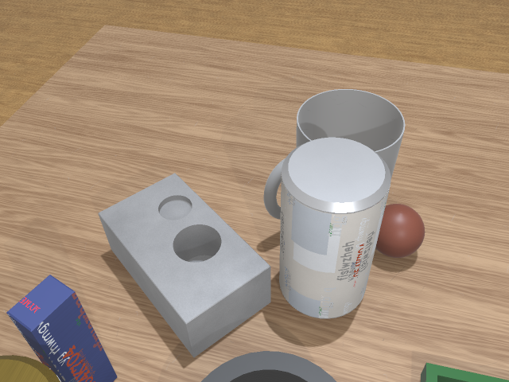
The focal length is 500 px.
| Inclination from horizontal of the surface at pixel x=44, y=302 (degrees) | 0 |
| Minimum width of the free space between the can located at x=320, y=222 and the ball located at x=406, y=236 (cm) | 1.5 |
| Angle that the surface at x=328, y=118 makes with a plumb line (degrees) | 2 |
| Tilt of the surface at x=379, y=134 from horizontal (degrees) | 88 |
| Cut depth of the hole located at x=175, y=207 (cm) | 0.5 |
